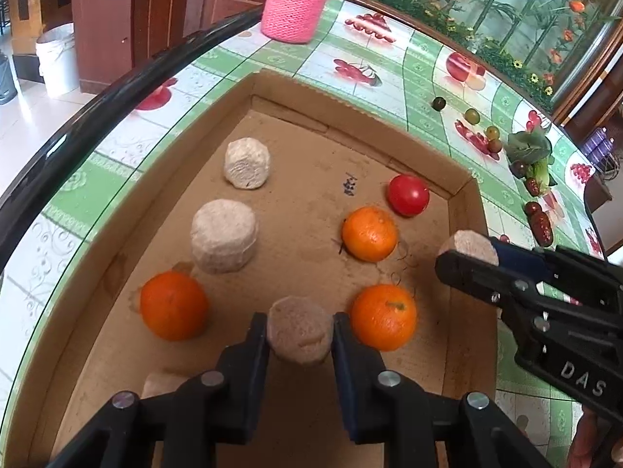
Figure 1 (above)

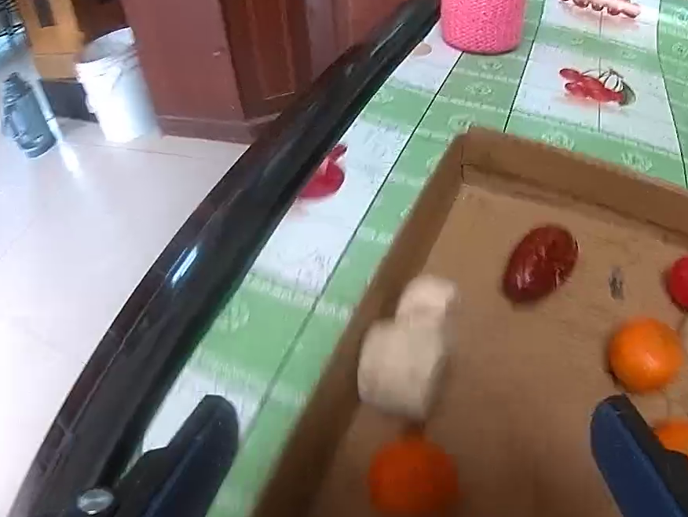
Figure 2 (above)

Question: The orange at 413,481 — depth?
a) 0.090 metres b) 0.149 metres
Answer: b)

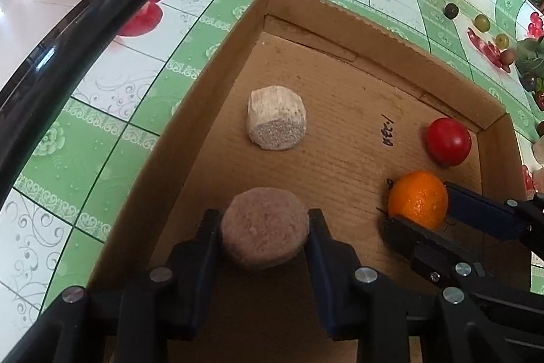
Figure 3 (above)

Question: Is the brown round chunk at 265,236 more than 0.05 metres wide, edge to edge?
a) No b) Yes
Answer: a)

